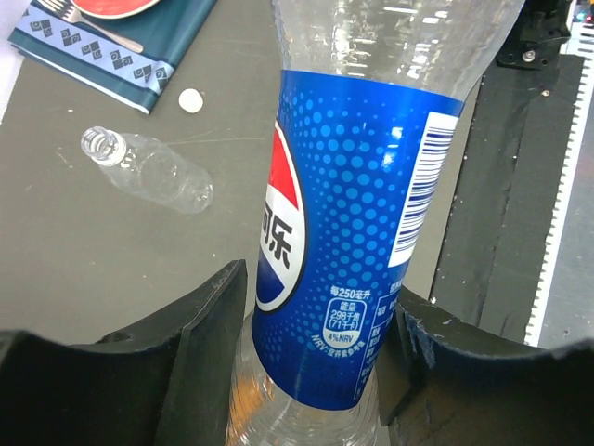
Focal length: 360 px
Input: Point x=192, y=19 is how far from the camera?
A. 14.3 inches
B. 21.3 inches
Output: B
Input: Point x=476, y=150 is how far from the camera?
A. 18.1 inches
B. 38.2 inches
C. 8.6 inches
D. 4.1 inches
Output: A
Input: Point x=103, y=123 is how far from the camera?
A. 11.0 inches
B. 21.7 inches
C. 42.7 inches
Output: B
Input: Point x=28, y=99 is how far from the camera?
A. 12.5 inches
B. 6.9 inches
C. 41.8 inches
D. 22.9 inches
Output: D
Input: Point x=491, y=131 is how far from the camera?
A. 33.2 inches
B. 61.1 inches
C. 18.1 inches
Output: C
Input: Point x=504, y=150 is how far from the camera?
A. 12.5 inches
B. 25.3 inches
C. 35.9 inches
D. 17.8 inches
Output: D
